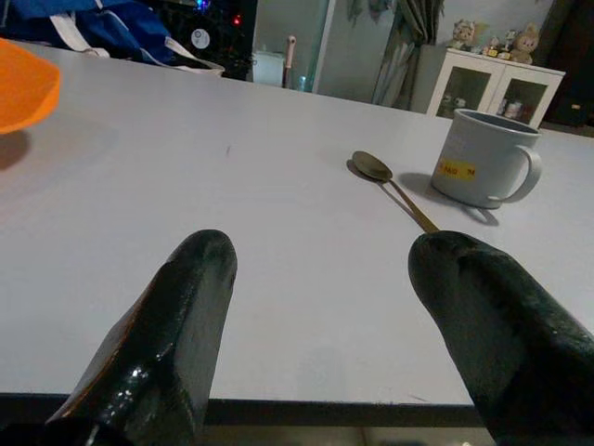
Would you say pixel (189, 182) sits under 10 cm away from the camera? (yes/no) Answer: no
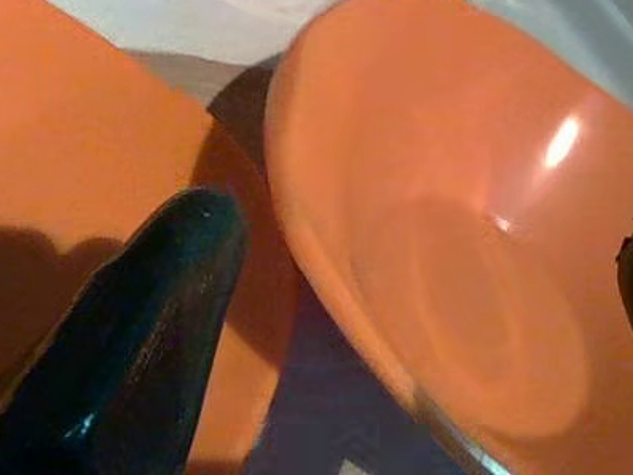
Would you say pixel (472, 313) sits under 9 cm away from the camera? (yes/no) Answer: no
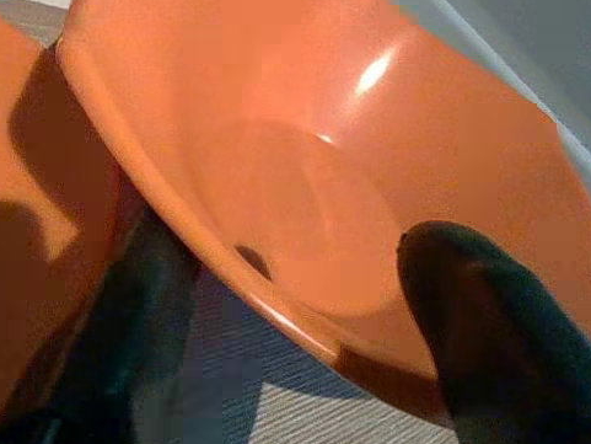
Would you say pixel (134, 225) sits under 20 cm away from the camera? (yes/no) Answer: yes
